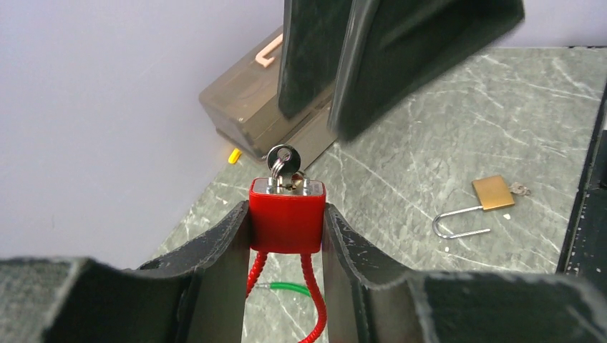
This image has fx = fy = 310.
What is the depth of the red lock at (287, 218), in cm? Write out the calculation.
True size ~ 3.0 cm
Opposite edges: (287, 186), (287, 253)
Apparent size = 253 - 186 = 67 px
Depth = focal length * true size / apparent size = 310 * 3.0 / 67 = 13.9 cm
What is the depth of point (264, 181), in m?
0.138
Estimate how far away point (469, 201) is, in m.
0.517
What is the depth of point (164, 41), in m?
0.629
